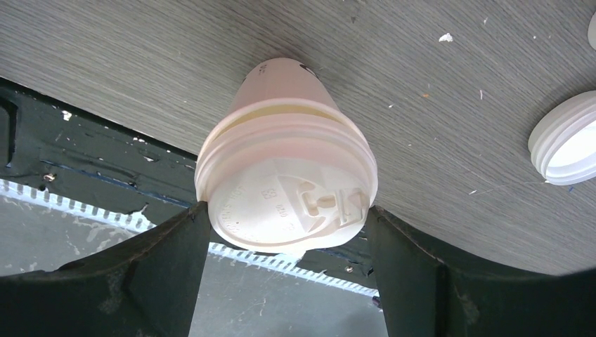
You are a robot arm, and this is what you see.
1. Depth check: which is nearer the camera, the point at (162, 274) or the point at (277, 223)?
the point at (162, 274)
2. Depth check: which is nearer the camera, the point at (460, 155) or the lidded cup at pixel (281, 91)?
the lidded cup at pixel (281, 91)
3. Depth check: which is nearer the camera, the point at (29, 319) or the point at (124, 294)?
the point at (29, 319)
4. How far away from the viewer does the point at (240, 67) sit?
approximately 9.0 in
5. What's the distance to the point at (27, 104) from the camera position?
approximately 9.3 in
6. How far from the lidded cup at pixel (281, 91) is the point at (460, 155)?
approximately 9.1 in
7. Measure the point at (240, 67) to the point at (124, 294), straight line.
approximately 7.5 in
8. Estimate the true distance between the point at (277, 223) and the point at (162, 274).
approximately 2.4 in
